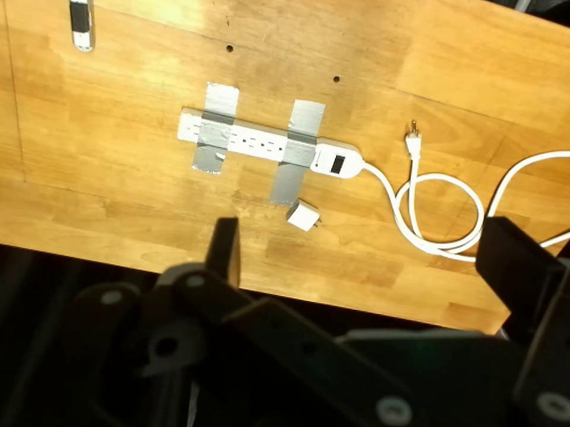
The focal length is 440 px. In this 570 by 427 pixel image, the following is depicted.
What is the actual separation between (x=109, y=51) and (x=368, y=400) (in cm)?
68.4

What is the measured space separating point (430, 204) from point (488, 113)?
17.7cm

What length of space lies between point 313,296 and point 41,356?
557 millimetres

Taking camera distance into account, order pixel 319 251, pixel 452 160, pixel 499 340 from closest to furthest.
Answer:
pixel 499 340
pixel 452 160
pixel 319 251

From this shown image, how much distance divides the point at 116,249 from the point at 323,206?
1.308 feet

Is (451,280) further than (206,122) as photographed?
Yes

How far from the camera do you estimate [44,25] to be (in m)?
0.62

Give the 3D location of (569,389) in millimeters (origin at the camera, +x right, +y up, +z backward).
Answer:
(46, -29, -70)

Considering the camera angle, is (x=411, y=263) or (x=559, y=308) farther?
(x=411, y=263)

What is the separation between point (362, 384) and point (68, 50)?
2.319 feet

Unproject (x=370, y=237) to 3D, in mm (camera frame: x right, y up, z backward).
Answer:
(158, -44, -801)

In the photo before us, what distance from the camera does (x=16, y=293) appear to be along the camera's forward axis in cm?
91.9

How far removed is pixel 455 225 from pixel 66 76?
27.07 inches

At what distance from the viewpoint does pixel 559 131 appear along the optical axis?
696 mm

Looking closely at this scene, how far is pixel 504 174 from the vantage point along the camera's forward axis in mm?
734

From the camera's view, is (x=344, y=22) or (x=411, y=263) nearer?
(x=344, y=22)

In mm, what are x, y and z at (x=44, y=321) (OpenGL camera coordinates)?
(-502, -227, -918)

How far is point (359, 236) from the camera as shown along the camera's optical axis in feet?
2.62

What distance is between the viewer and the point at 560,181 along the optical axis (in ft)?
2.44

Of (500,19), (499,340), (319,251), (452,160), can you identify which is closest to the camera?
(499,340)

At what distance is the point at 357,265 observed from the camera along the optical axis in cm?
83.6

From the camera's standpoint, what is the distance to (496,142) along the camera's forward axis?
70.5 cm

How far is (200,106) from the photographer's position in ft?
2.23
